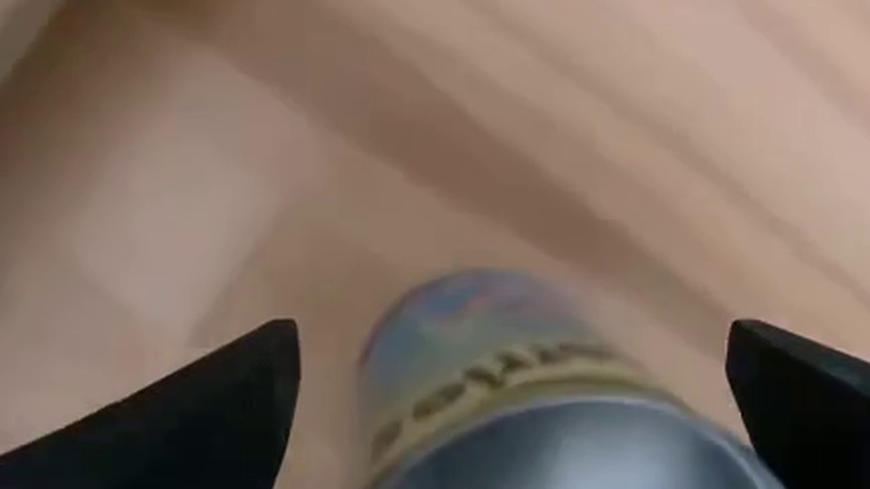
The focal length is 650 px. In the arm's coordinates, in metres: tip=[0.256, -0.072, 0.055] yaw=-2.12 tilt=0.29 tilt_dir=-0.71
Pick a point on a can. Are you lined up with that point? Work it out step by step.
Can: pixel (510, 415)
Going straight down, the gripper lands at: (497, 297)
Offset right in the picture ~ -0.003 m
Offset up in the picture ~ -0.011 m
Picture right, in the arm's axes = (cos(yaw), sin(yaw)) = (cos(-2.12), sin(-2.12)) = (-0.522, -0.853)
Picture up, in the arm's axes = (-sin(yaw), cos(yaw)) = (0.853, -0.522)
Move = offset right * picture right + offset up * picture up = -0.003 * (-0.522, -0.853) + (-0.011) * (0.853, -0.522) = (-0.008, 0.008) m
Goal = tip + move = (0.256, -0.072) + (-0.008, 0.008) = (0.248, -0.064) m
Distance to move = sqrt((-0.008)**2 + 0.008**2) = 0.011 m
Lined up (within 0.02 m)? 0.011 < 0.02, so yes
